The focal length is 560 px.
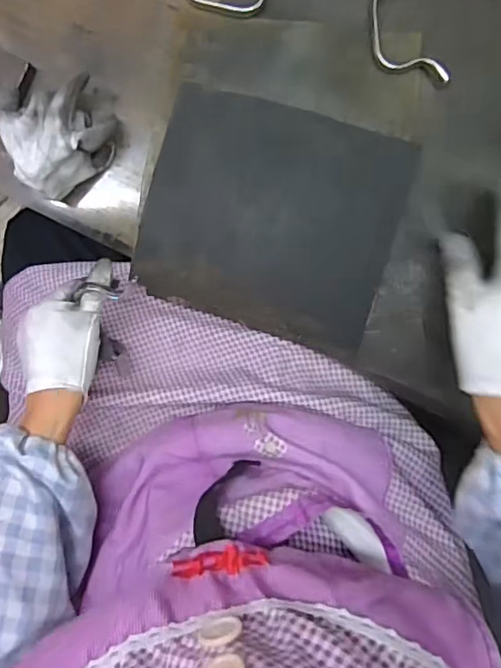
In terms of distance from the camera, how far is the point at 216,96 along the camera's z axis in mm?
457

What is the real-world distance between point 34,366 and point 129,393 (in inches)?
4.80

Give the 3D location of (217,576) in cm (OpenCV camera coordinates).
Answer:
(-2.0, 13.0, 32.5)

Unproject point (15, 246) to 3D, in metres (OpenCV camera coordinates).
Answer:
(-0.264, -0.099, 0.599)

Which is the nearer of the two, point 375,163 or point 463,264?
point 463,264

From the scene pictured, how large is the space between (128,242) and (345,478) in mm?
263

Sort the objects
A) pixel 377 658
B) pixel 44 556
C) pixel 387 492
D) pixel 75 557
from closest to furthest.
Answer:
pixel 377 658 < pixel 44 556 < pixel 75 557 < pixel 387 492

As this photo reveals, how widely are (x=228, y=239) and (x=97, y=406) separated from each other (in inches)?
7.98

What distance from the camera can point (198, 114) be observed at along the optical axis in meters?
0.457

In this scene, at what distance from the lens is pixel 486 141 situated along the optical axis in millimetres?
476

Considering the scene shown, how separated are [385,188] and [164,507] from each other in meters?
0.315

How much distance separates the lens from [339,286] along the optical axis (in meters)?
0.484

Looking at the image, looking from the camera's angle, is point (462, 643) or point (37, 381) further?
point (37, 381)

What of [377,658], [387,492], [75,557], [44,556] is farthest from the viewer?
[387,492]

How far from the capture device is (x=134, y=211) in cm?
47.6

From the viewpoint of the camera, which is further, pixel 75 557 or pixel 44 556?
pixel 75 557

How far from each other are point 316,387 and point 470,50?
31.7 cm

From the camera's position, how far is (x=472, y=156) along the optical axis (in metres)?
0.477

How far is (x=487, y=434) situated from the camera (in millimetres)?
418

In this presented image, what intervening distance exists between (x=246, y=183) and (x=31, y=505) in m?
0.300

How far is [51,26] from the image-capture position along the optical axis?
454mm

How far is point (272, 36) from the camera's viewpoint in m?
0.464

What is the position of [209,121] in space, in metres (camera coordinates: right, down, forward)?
(-0.035, -0.181, 0.458)
